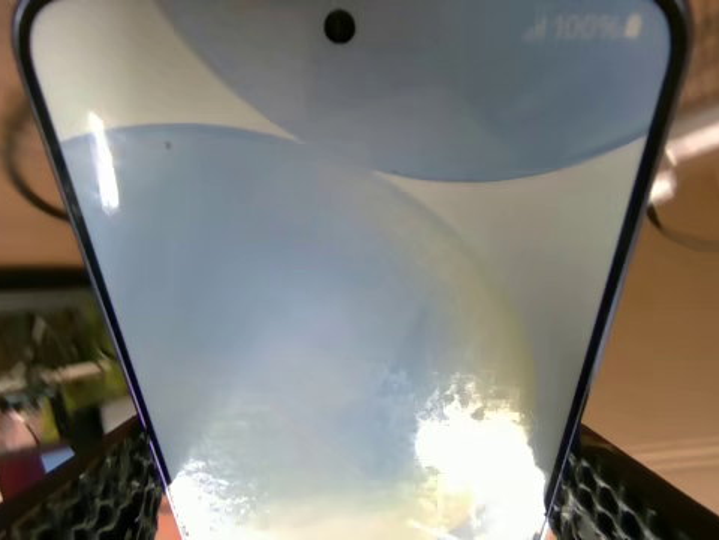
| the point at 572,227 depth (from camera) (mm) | 63 |
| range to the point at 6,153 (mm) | 214 |
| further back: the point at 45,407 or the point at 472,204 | point at 45,407 |
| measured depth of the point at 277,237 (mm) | 65 |
